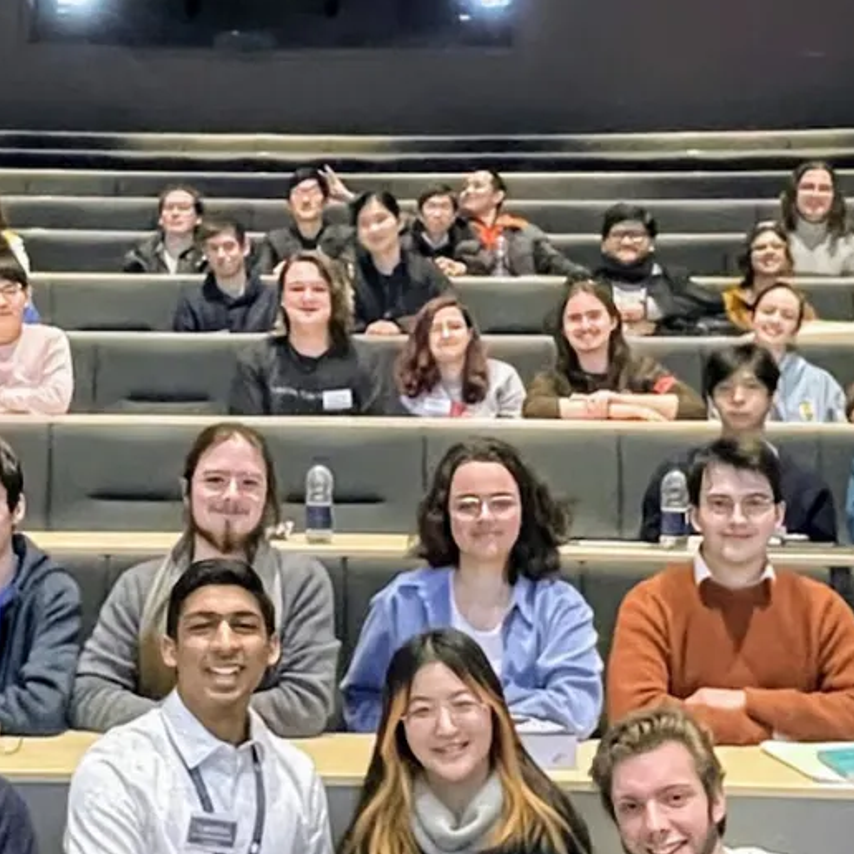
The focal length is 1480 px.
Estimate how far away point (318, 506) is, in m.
3.301
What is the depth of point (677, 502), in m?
3.111
